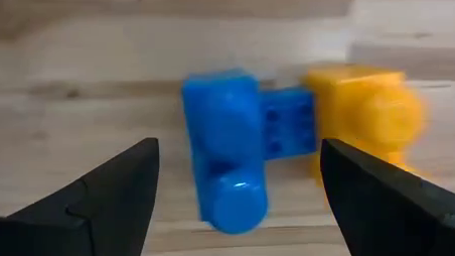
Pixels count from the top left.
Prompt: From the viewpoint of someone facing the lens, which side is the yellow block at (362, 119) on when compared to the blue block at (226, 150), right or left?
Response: Left

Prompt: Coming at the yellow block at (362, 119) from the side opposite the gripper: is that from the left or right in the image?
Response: Right

